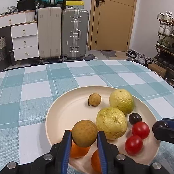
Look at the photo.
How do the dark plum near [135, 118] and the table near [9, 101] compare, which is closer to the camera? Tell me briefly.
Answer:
The nearer one is the dark plum.
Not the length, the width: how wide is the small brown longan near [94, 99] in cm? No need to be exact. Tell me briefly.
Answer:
Somewhere near 3 centimetres.
